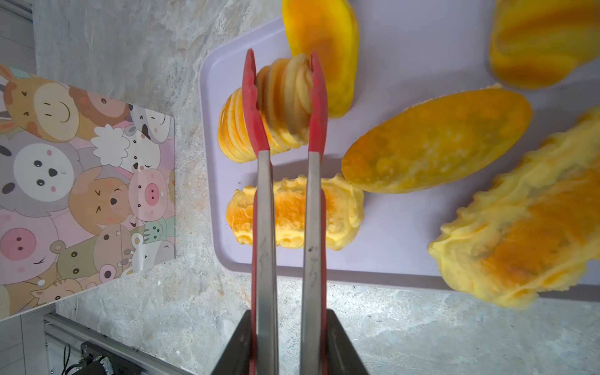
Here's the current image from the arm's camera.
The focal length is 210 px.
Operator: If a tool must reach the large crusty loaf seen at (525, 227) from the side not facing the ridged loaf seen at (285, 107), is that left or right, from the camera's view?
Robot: right
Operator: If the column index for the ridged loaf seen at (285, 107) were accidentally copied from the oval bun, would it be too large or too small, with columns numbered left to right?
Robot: too large
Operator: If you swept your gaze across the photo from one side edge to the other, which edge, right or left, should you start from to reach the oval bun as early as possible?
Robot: right
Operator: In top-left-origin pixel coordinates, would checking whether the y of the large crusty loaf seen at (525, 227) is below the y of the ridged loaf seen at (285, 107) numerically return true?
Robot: no
